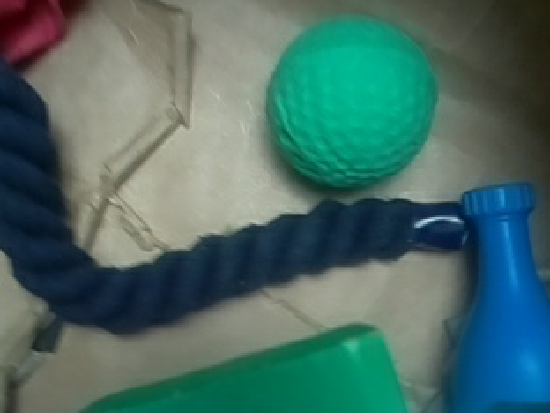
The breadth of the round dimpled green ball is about 40 millimetres.
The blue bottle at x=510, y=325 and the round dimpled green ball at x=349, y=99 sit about 65 millimetres from each other.
